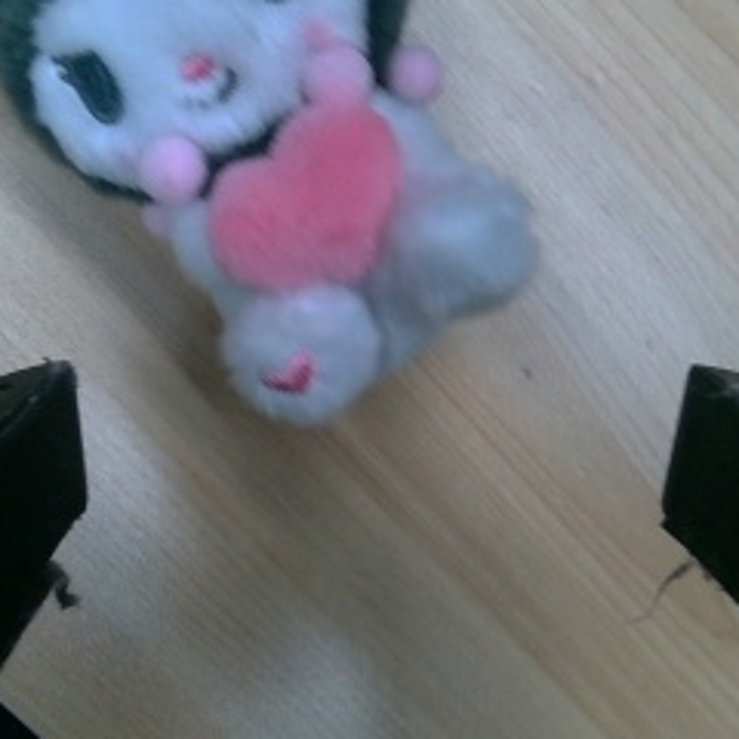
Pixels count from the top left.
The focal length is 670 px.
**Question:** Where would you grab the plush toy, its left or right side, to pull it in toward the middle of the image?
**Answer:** Right.

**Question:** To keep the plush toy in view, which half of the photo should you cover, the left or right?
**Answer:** Right.

